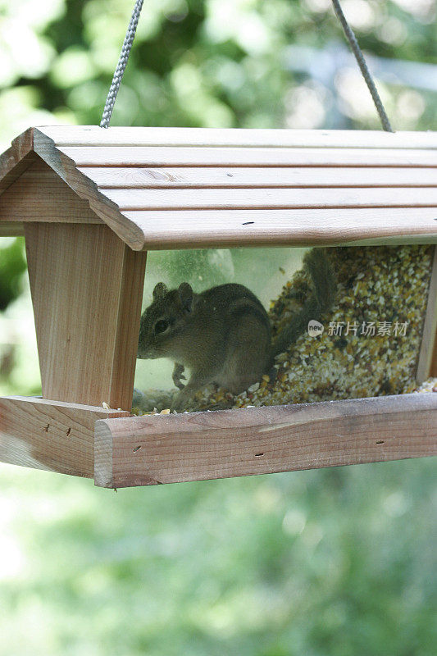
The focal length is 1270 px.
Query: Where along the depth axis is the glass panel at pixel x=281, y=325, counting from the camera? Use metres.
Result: approx. 1.001 metres
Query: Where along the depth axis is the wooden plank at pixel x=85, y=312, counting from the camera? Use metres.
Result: approx. 0.948 metres
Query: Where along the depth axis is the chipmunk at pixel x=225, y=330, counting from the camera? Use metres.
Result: approx. 0.970 metres
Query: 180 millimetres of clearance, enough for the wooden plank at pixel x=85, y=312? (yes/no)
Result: yes
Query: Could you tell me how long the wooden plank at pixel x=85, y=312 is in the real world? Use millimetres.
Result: approx. 135 millimetres
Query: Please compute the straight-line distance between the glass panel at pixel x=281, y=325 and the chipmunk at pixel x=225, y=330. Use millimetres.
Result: approx. 54 millimetres
